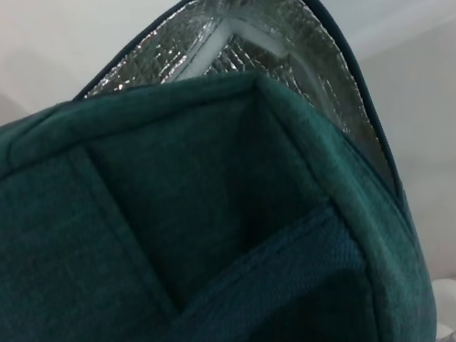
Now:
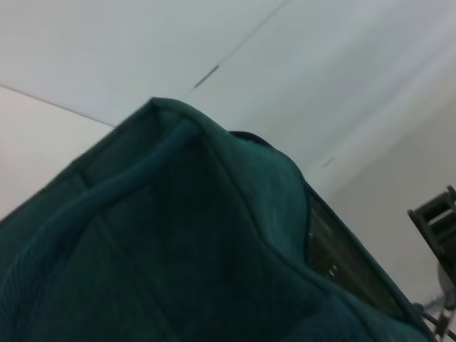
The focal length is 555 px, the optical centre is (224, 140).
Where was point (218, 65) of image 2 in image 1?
out of view
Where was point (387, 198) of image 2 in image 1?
[380, 95]
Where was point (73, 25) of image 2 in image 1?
out of view
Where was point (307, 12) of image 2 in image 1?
out of view
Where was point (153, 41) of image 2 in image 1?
out of view
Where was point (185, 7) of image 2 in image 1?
out of view
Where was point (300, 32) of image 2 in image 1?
out of view
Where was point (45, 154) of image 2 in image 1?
out of view
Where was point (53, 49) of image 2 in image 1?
out of view
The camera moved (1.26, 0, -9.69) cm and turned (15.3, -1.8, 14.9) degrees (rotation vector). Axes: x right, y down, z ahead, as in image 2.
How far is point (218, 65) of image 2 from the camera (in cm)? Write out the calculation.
In image 1: out of view, so can't triangulate
Depth by eye ≈ 72.1 cm
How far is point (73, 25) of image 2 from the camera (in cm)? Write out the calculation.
In image 1: out of view, so can't triangulate
Depth by eye ≈ 51.9 cm
